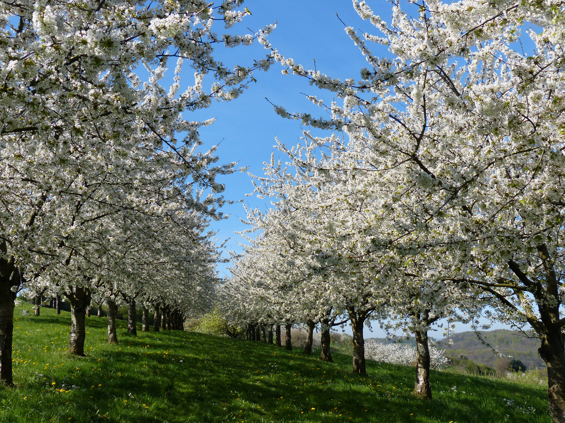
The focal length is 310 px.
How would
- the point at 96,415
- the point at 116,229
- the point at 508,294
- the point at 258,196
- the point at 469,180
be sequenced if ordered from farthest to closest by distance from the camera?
the point at 258,196 > the point at 116,229 > the point at 508,294 > the point at 96,415 > the point at 469,180

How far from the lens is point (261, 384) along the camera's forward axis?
1025 cm

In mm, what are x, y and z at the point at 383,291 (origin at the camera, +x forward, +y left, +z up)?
(8414, -2798, -2203)

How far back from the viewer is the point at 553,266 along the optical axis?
6059 millimetres

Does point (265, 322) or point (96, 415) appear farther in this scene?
point (265, 322)

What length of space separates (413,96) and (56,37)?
4874mm

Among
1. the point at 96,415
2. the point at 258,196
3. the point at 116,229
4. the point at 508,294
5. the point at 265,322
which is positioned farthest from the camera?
the point at 265,322

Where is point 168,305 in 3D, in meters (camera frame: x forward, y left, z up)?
(28.31, 10.54, -8.76)

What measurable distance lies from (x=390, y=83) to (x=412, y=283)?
16.0 feet

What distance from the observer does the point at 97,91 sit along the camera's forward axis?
4.04 m

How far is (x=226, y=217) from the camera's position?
1045 centimetres

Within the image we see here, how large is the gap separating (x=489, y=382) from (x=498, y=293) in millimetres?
13667

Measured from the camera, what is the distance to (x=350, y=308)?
42.4 feet

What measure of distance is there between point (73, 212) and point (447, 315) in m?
10.7

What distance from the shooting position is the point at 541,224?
5.66 m

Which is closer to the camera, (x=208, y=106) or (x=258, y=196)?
(x=208, y=106)

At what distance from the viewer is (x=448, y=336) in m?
8.69

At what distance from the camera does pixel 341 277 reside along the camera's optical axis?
6.80m

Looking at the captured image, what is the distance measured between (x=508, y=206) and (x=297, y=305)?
11.0 m

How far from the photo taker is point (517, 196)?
5551 mm

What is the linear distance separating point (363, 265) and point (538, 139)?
4.48m

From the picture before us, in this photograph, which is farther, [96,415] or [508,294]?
[508,294]

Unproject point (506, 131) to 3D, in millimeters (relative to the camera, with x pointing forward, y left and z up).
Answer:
(4973, -3649, 1308)
